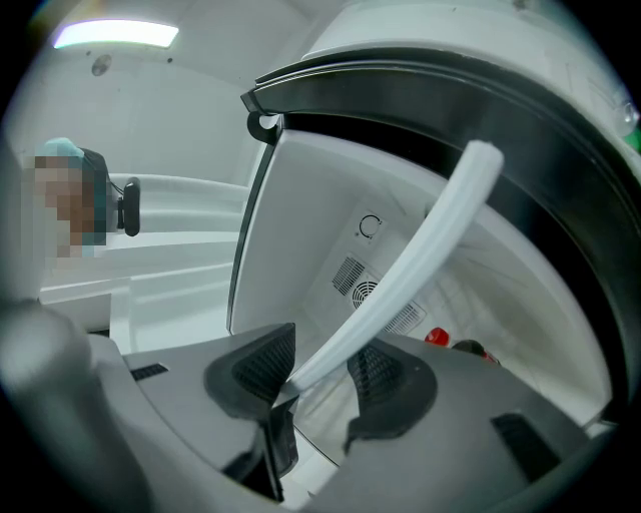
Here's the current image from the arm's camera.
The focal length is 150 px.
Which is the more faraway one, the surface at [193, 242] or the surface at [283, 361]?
the surface at [193, 242]
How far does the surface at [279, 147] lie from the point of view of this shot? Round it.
approx. 14 centimeters
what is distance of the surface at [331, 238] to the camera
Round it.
approx. 31 centimeters
